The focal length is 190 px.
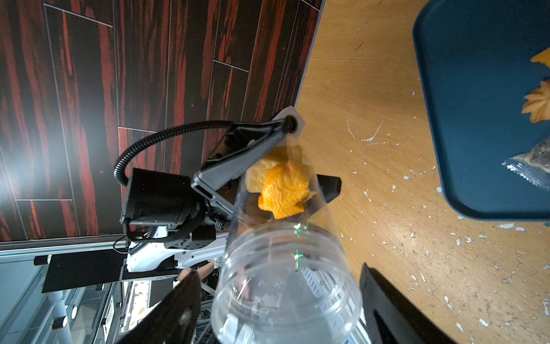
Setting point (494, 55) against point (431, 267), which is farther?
point (431, 267)

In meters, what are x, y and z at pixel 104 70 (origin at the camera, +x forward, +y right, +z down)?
(0.482, -0.439, -0.234)

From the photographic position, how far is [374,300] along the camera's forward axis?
85 millimetres

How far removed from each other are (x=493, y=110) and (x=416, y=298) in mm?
267

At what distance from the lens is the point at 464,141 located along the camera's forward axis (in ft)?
0.839

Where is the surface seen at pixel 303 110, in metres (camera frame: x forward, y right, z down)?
(0.597, 0.077, -0.173)

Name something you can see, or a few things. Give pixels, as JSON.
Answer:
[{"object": "clear plastic jar", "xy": [285, 268]}]

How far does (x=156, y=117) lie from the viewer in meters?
0.569

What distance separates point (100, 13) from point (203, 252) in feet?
1.859

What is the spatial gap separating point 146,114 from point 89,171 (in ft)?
0.752

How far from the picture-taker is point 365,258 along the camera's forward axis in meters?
0.379

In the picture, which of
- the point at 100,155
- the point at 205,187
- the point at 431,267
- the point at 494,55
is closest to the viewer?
the point at 205,187

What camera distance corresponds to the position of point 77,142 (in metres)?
0.522

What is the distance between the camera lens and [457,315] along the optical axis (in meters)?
0.254

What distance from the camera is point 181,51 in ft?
1.726

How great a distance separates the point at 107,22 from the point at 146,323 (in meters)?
0.644

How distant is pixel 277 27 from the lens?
59.0 centimetres

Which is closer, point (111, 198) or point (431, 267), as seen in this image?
point (431, 267)
